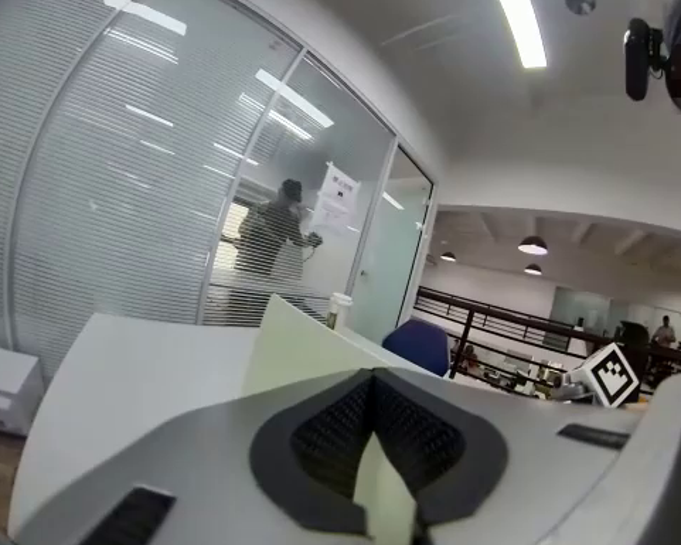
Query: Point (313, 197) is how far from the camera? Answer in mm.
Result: Approx. 1351 mm.
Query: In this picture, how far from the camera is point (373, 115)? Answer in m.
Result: Approx. 1.472 m.
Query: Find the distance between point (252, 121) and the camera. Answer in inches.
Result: Approx. 38.5 in.
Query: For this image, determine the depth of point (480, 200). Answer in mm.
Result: Approx. 2056 mm.
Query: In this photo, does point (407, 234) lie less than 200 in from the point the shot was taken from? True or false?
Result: True.
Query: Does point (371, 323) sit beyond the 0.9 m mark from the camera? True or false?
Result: True.
